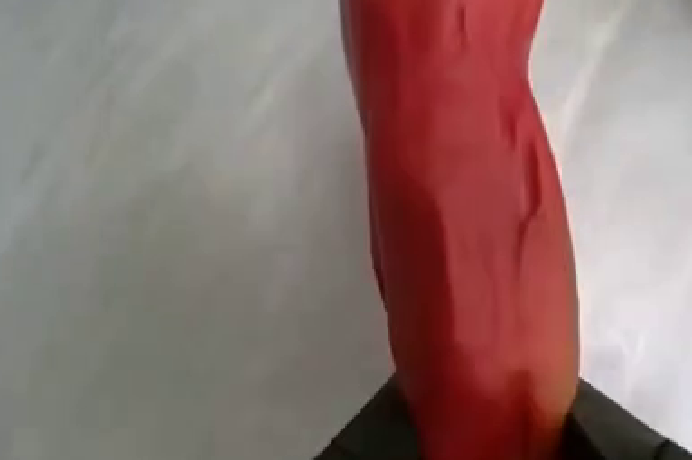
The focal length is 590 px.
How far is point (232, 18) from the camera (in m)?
0.15
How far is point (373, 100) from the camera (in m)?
0.08
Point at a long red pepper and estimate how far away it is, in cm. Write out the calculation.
Location: (463, 237)
Edge pixels: (382, 296), (575, 276)
Size in the image = sqrt((575 - 382)**2 + (296 - 276)**2) = 194 px
Real size ~ 2.8 cm
Distance = focal length * real size / size in the image = 590 * 2.8 / 194 = 8.5 cm
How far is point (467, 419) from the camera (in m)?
0.08
